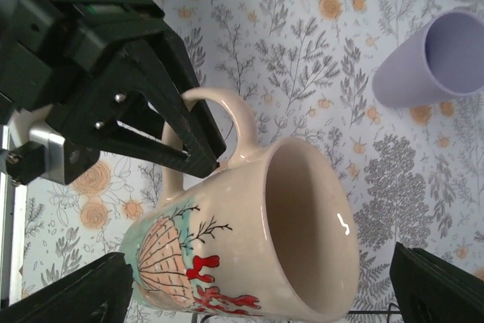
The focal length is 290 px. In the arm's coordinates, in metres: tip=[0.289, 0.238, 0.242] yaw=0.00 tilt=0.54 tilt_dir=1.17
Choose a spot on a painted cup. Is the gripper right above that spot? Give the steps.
Painted cup: at (241, 249)
Spot straight below the gripper: (258, 254)
Error right in the image ~ -0.005 m
Error up in the image ~ 0.000 m
Image right, in the arm's axes = (cos(yaw), sin(yaw)) = (cos(0.00), sin(0.00)) = (1.000, 0.000)
Image up, in the arm's axes = (-sin(yaw), cos(yaw)) = (0.000, 1.000)
Move = error right * image right + error up * image up = -0.005 * (1.000, 0.000) + 0.000 * (0.000, 1.000) = (-0.005, 0.000) m
Target = tip + move = (0.289, 0.238) + (-0.005, 0.000) = (0.284, 0.238) m
Distance to move = sqrt((-0.005)**2 + 0.000**2) = 0.005 m
Lined up (within 0.02 m)? 0.005 < 0.02, so yes
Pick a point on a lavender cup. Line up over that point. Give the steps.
Lavender cup: at (439, 68)
Spot straight below the gripper: (258, 254)
Error right in the image ~ 0.226 m
Error up in the image ~ 0.144 m
Image right, in the arm's axes = (cos(yaw), sin(yaw)) = (cos(0.00), sin(0.00)) = (1.000, 0.000)
Image up, in the arm's axes = (-sin(yaw), cos(yaw)) = (0.000, 1.000)
Move = error right * image right + error up * image up = 0.226 * (1.000, 0.000) + 0.144 * (0.000, 1.000) = (0.226, 0.144) m
Target = tip + move = (0.289, 0.238) + (0.226, 0.144) = (0.515, 0.382) m
Distance to move = sqrt(0.226**2 + 0.144**2) = 0.268 m
Already lined up (within 0.02 m)? 0.268 >= 0.02, so no
